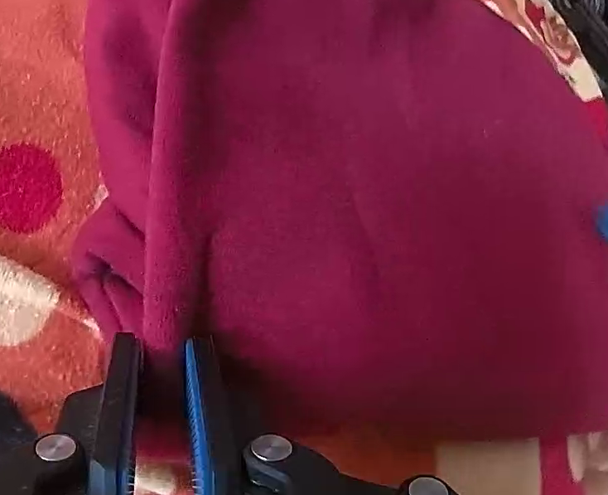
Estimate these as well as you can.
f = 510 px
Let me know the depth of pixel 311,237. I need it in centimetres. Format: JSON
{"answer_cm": 15.0}
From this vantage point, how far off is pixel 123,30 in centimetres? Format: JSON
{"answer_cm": 15.1}
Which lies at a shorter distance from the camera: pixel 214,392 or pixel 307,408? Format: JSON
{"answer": "pixel 214,392"}
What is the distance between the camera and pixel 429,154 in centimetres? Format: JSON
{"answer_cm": 19.2}
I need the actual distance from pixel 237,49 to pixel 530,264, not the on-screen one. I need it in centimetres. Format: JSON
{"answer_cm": 14.3}
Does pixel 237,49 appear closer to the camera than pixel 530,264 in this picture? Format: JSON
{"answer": true}
